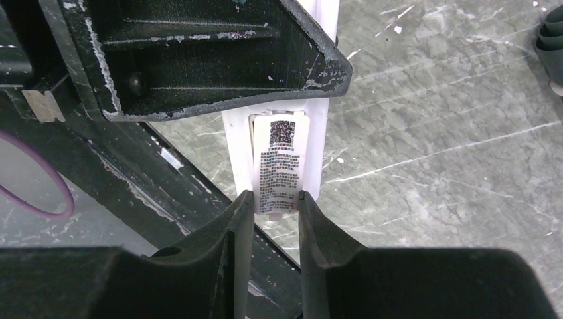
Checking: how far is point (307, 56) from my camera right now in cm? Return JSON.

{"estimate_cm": 9.8}

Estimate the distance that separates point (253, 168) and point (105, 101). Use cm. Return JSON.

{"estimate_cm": 7.1}

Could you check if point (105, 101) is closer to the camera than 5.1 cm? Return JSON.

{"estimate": false}

